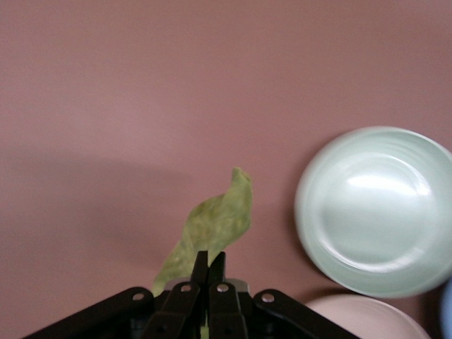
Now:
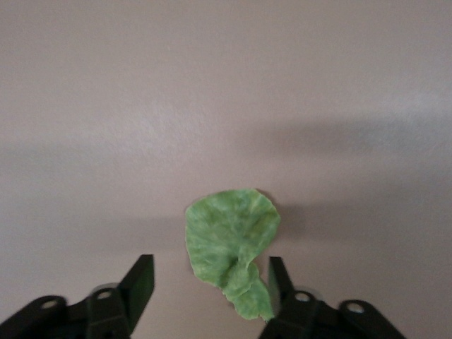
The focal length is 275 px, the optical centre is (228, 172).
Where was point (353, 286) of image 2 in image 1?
[135, 186]
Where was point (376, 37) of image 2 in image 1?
[182, 14]
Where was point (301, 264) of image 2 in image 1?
[103, 161]
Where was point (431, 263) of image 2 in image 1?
[191, 180]
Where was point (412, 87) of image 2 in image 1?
[198, 52]
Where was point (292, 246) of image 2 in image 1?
[99, 146]
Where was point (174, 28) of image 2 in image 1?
out of view
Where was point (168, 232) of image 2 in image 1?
[17, 117]
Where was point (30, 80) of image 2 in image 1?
out of view
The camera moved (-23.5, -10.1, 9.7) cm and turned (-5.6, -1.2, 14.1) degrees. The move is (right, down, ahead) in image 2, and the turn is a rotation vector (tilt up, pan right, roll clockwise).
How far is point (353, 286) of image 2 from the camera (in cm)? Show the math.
Same point in image 1: (135, 186)
Lens distortion: small
Corrected for the turn = (135, 186) rotated by (5.6, 1.2, -14.1) degrees = (145, 181)
Shift in x = 145 - 353 = -208 px
Pixels from centre = 145 - 228 = -83 px
Depth = (focal length × move right - pixels from centre × move ahead) / shift = (275 × (-23.5) - (-83) × 9.7) / (-208) = (-6462.5 - (-805.1)) / (-208) = -5657.4 / (-208) = 27.2 cm
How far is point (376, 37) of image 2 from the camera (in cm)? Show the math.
Same point in image 1: (182, 14)
Lens distortion: small
Corrected for the turn = (182, 14) rotated by (5.6, 1.2, -14.1) degrees = (143, -6)
Shift in x = 143 - 376 = -233 px
Pixels from centre = 143 - 228 = -85 px
Depth = (focal length × move right - pixels from centre × move ahead) / shift = (275 × (-23.5) - (-85) × 9.7) / (-233) = (-6462.5 - (-824.5)) / (-233) = -5638 / (-233) = 24.2 cm
